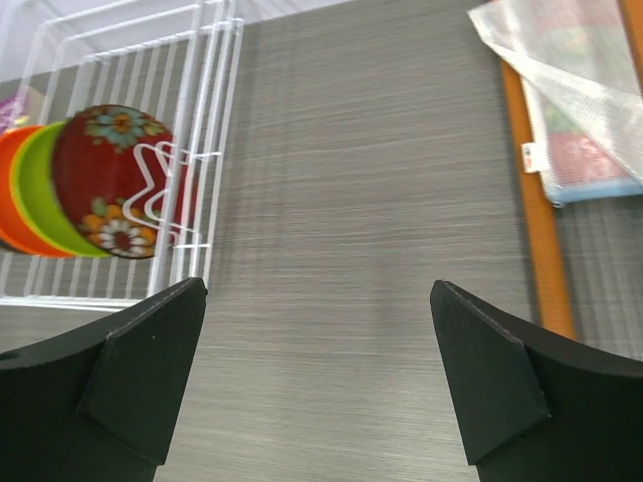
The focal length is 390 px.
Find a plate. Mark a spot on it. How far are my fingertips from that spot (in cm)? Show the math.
Where the fingertips would meet: pixel (315, 288), depth ≈ 14.9 cm
Plate: pixel (32, 193), depth ≈ 38.0 cm
Ahead = object depth - fingertip depth = 38.0 - 14.9 = 23.1 cm
Right of the fingertips ≈ -28.1 cm
Down from the fingertips ≈ -6.4 cm
Total distance = √(ahead² + right² + down²) = √(23.1² + (-28.1)² + (-6.4)²) = 36.9 cm
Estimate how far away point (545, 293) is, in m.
0.307
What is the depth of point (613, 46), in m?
0.322
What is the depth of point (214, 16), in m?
0.506
